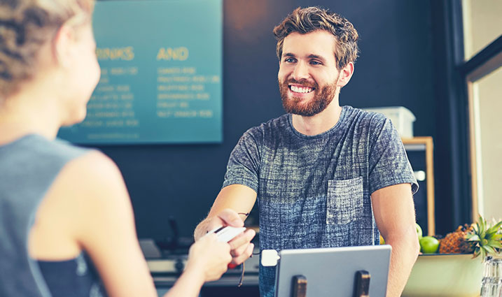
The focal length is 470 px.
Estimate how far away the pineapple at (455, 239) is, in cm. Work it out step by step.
Opposite edges: (438, 249), (473, 249)
Physical span ≈ 9.9 cm
Apparent span = 473 - 438 = 35 px
Depth = focal length * physical span / apparent span = 470 * 9.9 / 35 = 132.9 cm
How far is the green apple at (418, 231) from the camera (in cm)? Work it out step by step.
Opposite edges: (416, 223), (419, 239)
Physical span ≈ 5.1 cm
Apparent span = sqrt((419 - 416)^2 + (239 - 223)^2) = 16 px
Depth = focal length * physical span / apparent span = 470 * 5.1 / 16 = 149.8 cm
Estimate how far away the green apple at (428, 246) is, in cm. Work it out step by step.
Opposite edges: (419, 243), (439, 243)
Physical span ≈ 6.0 cm
Apparent span = 439 - 419 = 20 px
Depth = focal length * physical span / apparent span = 470 * 6.0 / 20 = 141.0 cm
